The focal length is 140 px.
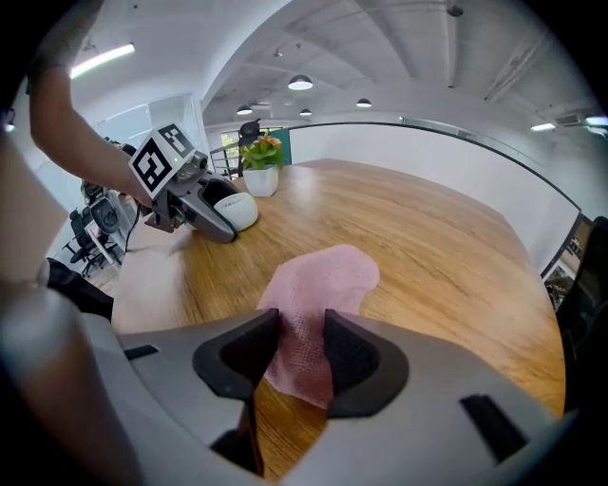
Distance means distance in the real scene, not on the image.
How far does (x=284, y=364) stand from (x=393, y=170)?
838 millimetres

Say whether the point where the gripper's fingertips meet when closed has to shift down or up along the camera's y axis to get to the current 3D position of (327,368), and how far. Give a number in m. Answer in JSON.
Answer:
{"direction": "down", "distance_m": 0.047}

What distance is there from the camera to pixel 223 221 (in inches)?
7.41

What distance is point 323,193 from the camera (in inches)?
13.66

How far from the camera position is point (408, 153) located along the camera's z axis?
1.747ft

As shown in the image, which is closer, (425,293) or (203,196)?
(425,293)

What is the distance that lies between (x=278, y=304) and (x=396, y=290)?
0.120 m

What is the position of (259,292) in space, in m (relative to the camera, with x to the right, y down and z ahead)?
(-0.045, 0.054, 0.139)

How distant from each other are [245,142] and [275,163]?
1494mm

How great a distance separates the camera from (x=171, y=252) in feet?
0.630

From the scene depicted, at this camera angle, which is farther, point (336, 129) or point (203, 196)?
point (336, 129)

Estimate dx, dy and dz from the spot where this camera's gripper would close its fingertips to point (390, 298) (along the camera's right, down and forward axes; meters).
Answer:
(0.094, 0.005, 0.019)

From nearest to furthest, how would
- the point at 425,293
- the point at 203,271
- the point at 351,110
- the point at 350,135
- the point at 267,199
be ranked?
the point at 425,293 < the point at 203,271 < the point at 267,199 < the point at 350,135 < the point at 351,110

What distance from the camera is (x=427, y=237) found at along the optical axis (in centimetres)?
19.7

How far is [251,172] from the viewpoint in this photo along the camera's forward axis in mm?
294

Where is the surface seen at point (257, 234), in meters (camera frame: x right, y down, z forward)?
(-0.072, -0.009, 0.218)

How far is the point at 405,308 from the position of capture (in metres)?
0.115

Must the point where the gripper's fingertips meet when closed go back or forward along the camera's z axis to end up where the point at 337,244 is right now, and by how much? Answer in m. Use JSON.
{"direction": "forward", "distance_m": 0.088}

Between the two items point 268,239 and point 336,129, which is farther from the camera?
point 336,129

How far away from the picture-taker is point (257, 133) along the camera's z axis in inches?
47.95

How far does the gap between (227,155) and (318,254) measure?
3.181 m

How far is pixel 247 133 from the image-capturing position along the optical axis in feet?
4.203

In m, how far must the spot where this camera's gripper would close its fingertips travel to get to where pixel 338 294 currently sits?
0.040

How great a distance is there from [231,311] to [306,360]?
82mm

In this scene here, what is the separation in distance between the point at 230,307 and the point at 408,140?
2.825 ft

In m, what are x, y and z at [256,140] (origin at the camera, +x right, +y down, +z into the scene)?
(-0.488, -1.029, 1.246)

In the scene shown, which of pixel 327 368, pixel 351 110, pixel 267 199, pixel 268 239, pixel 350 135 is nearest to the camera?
pixel 327 368
